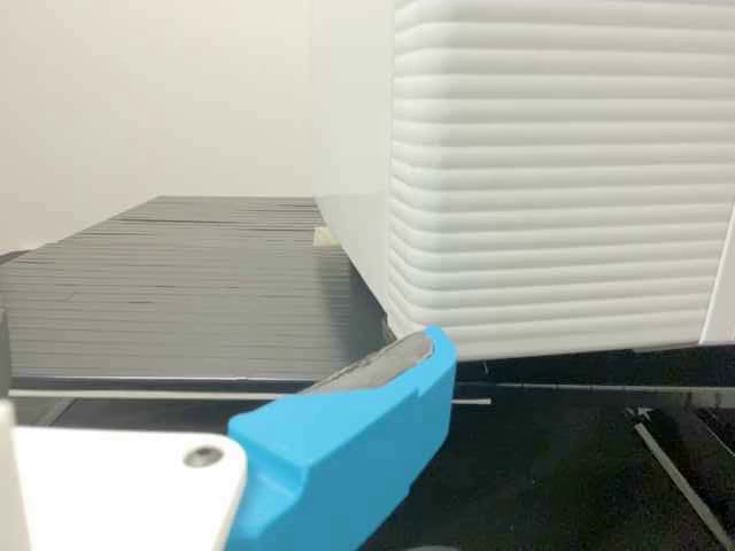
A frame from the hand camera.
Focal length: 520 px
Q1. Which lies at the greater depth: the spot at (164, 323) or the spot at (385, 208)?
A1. The spot at (164, 323)

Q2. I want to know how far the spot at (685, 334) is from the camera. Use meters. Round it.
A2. 0.22 m

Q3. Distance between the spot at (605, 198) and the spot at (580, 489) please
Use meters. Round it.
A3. 0.27 m

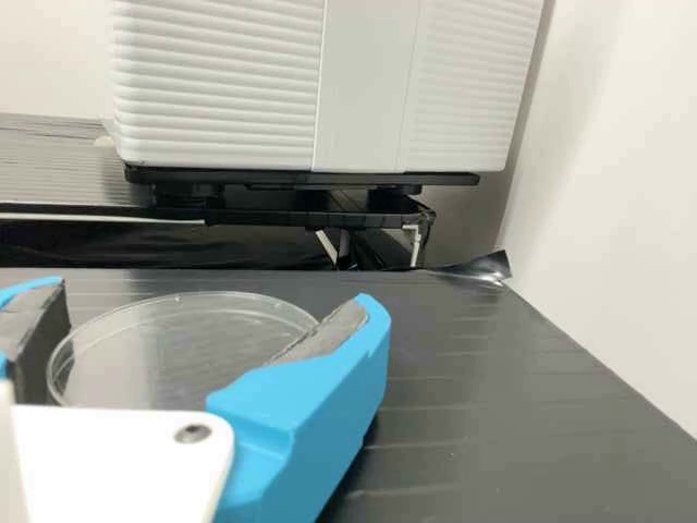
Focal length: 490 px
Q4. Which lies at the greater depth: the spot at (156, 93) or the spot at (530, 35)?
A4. The spot at (530, 35)

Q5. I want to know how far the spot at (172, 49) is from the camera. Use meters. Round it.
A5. 0.29 m

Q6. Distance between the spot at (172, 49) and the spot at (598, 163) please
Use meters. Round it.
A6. 0.33 m

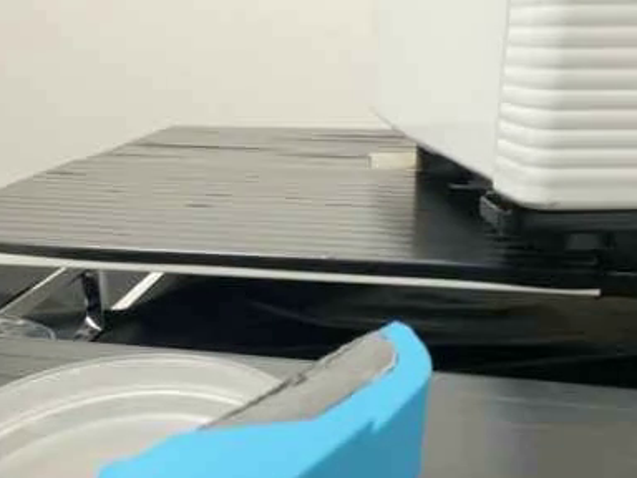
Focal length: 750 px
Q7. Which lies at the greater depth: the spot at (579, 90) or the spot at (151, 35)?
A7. The spot at (151, 35)

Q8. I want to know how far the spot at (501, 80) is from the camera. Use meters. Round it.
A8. 0.32 m

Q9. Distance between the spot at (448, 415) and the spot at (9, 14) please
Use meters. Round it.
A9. 0.97 m

